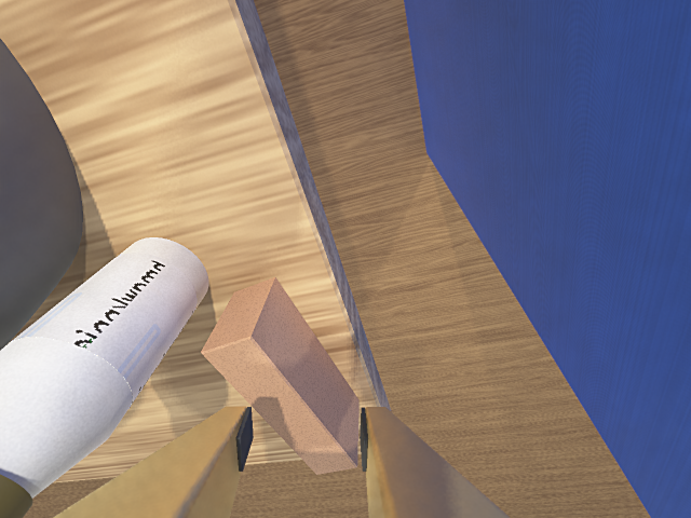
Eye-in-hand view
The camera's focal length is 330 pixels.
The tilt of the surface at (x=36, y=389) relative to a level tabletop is 68°.
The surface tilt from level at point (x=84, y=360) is 90°.
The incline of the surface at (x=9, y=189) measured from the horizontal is 81°.
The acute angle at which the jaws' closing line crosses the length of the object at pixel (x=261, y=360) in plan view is 64°.
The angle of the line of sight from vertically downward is 32°.
